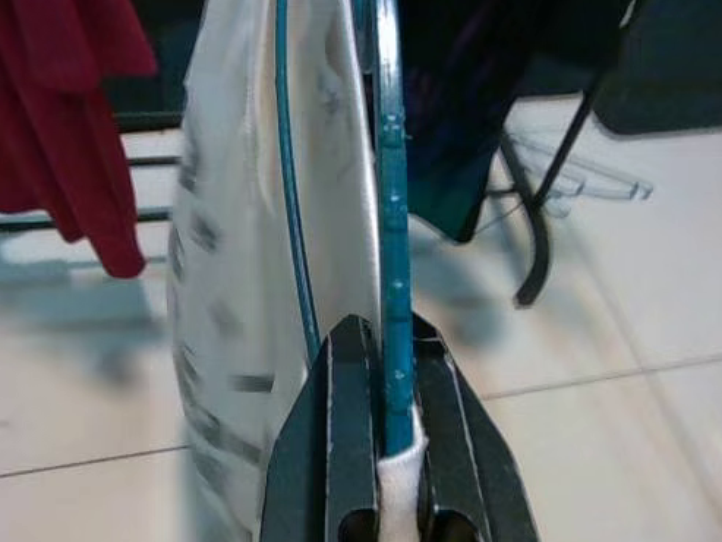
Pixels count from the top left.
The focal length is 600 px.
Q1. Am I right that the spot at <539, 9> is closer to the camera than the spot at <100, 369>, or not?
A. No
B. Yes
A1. B. Yes

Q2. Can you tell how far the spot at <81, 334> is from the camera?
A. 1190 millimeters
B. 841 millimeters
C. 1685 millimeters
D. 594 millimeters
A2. B. 841 millimeters

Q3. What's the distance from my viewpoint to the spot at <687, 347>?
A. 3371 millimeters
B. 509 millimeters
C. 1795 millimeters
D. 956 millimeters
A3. D. 956 millimeters

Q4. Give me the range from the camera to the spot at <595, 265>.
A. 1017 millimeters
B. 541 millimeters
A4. A. 1017 millimeters

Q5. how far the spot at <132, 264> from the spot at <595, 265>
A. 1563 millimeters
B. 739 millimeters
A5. B. 739 millimeters

